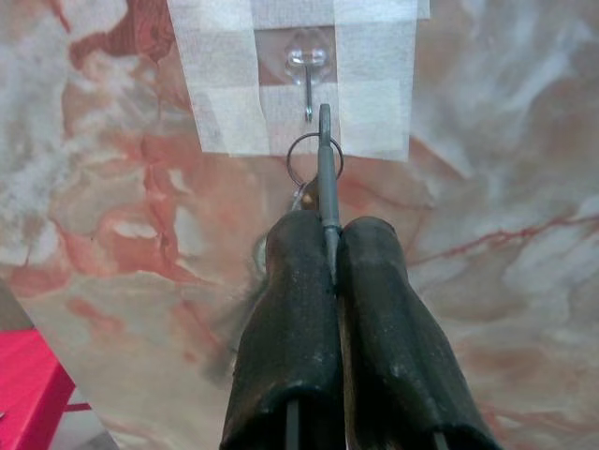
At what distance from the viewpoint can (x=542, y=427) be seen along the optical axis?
342 mm

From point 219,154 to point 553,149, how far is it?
0.17 meters

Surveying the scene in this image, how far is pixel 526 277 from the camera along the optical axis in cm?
23.5

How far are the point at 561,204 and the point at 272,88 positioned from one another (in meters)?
0.17

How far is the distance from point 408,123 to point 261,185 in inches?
3.14

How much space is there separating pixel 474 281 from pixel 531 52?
0.14m

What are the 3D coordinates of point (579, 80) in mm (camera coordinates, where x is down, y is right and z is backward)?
(-63, 124, -167)

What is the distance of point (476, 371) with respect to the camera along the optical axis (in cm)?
29.4

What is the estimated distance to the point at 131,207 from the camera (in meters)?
0.21

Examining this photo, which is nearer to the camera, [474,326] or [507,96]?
[507,96]

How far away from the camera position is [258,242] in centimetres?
22.4

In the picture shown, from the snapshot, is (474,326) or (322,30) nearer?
(322,30)

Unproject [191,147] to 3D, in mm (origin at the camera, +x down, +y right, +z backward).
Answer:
(-37, -55, -190)

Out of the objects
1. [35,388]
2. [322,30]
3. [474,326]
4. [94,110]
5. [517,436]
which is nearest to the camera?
[322,30]

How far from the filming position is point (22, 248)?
0.23 m

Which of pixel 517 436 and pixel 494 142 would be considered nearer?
pixel 494 142

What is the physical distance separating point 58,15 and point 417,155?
0.559 ft

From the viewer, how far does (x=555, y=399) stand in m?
0.32

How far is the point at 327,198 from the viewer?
102 mm

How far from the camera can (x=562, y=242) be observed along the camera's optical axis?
220mm

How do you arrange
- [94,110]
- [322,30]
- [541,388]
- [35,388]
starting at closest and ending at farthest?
1. [322,30]
2. [94,110]
3. [541,388]
4. [35,388]

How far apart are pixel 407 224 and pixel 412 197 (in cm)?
1.8

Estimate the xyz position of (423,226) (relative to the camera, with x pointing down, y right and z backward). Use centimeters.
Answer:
(0.2, 6.9, -21.4)
